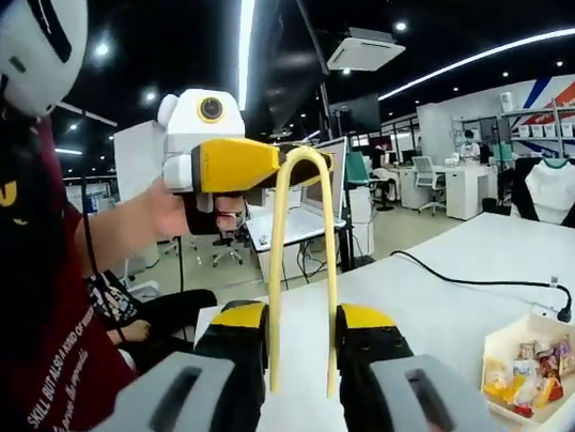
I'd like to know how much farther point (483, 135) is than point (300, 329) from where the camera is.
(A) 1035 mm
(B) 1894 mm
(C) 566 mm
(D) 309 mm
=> (B)
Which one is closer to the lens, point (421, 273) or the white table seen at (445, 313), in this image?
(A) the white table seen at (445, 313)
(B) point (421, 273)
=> (A)
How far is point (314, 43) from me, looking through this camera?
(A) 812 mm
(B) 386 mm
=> (B)
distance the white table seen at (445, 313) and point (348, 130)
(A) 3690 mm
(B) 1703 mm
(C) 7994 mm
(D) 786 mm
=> (B)
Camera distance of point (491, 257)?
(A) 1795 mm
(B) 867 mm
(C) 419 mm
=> (C)
